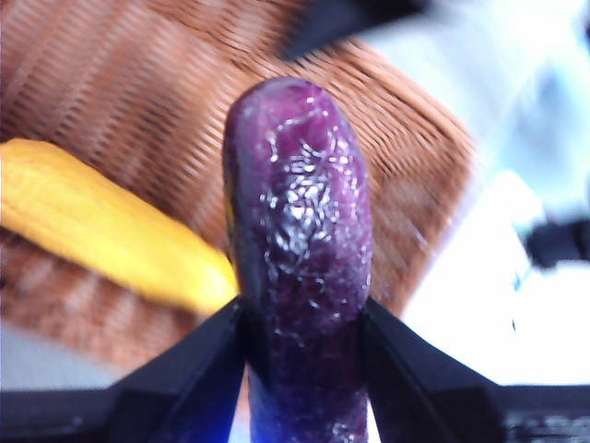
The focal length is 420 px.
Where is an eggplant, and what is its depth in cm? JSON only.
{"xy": [300, 250], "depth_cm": 9.4}
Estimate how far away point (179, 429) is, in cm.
6.4
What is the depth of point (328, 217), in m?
0.094
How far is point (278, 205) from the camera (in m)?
0.092
